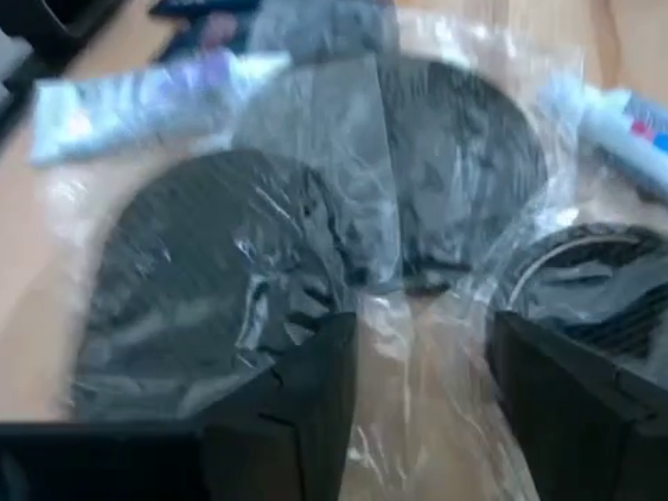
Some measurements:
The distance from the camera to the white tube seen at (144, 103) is 166 millimeters.
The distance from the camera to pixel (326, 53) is 149 millimeters.
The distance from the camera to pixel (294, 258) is 116 millimeters.
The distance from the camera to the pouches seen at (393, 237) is 120 millimeters.
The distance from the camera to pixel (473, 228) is 120 millimeters.
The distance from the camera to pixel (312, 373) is 72 millimeters.
